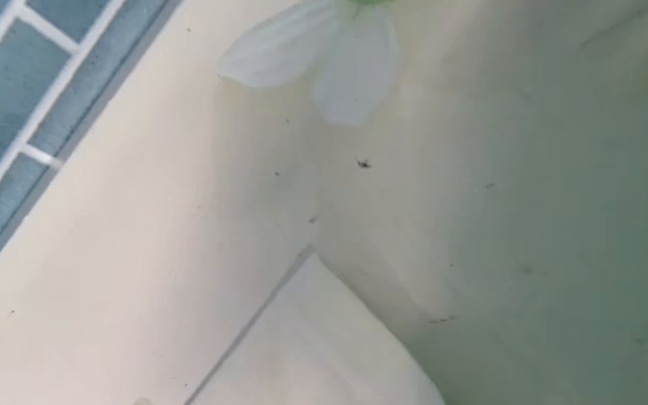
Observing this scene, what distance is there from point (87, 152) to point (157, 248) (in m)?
0.08

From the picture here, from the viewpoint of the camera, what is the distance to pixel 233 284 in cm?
20.6

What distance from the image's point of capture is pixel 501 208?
0.564 ft

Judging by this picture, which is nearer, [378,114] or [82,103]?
[378,114]

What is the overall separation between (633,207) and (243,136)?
13.7 centimetres

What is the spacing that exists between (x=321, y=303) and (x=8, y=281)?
196 millimetres

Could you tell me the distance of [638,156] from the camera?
161mm

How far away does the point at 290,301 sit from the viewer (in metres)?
0.19

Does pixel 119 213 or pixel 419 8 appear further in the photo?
pixel 119 213

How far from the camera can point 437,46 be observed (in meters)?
0.20

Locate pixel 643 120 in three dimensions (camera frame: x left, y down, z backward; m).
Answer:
(-0.083, -0.019, -0.164)

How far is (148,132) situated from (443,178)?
14.7 centimetres

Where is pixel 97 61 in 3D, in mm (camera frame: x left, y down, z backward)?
(131, -74, -309)

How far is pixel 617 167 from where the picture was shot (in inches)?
6.40

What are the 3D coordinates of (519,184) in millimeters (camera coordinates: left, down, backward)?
(-55, -3, -172)

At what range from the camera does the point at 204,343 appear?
203 mm

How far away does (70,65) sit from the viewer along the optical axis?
30.0cm

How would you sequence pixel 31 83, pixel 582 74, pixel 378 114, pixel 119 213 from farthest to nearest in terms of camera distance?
1. pixel 31 83
2. pixel 119 213
3. pixel 378 114
4. pixel 582 74

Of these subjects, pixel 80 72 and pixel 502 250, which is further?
pixel 80 72

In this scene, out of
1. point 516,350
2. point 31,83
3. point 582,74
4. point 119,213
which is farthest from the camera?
point 31,83

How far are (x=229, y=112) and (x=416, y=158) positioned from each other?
0.09 metres

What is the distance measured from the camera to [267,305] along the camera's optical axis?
0.643 ft

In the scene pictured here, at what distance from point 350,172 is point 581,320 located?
8.4 cm
